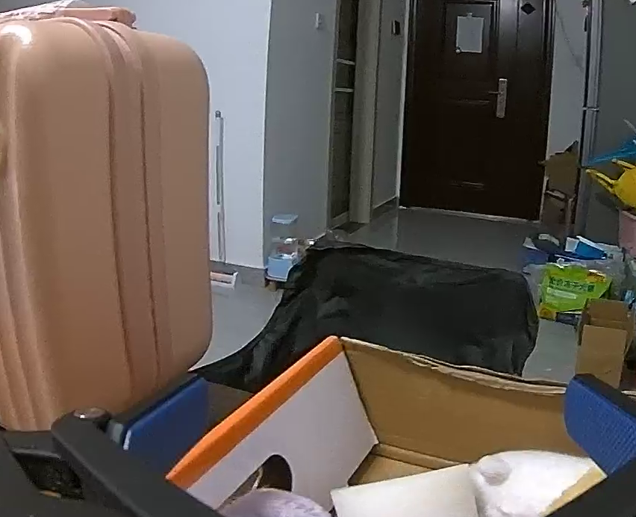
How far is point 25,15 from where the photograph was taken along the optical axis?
315 millimetres

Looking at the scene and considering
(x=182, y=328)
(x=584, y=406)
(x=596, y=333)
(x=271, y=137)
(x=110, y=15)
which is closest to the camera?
(x=584, y=406)

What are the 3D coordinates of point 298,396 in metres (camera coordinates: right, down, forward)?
(-0.010, 0.065, 0.258)

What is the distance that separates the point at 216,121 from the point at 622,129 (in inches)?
77.28

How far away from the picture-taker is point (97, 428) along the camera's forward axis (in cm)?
9.6

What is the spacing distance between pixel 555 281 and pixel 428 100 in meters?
2.535

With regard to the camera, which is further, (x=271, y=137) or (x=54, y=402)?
(x=271, y=137)

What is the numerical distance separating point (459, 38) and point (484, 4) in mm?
352

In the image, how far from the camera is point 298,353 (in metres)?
1.068

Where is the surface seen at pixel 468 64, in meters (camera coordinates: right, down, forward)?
(1.175, -1.550, 4.157)

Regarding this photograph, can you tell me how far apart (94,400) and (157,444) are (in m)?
0.182

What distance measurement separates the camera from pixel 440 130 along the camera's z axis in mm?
4399

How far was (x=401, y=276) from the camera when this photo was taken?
1.051m

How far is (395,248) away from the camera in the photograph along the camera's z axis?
352.9 centimetres

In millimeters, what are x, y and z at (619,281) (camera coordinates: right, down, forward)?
(1275, 105, 2134)

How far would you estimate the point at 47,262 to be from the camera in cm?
23.8

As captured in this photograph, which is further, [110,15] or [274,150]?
[274,150]

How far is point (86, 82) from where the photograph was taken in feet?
0.773

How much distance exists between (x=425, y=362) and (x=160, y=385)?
0.155 meters

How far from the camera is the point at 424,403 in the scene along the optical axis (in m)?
0.288

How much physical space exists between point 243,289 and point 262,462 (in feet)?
8.376

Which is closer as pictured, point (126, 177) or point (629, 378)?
point (126, 177)

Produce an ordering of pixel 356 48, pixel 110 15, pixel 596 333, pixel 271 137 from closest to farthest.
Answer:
pixel 110 15
pixel 596 333
pixel 271 137
pixel 356 48
